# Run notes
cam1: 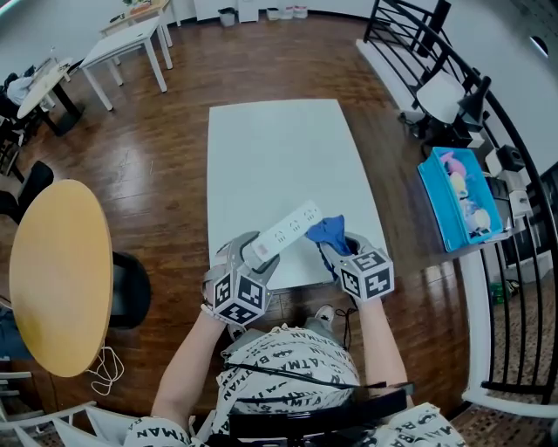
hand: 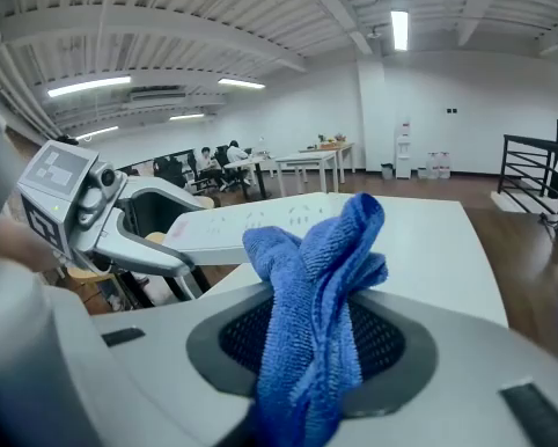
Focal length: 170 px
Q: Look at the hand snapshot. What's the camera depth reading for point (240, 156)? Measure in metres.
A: About 3.61 m
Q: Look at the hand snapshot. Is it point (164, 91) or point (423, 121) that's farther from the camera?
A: Point (164, 91)
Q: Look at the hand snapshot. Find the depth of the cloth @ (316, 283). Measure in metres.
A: About 0.09 m
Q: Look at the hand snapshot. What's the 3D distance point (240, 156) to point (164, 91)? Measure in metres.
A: About 2.54 m
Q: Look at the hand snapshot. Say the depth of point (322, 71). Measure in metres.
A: About 2.88 m
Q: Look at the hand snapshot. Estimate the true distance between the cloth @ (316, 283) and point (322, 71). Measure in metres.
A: About 4.45 m
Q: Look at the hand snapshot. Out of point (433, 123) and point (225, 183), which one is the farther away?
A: Point (225, 183)
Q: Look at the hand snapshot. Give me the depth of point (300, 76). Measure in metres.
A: About 3.21 m
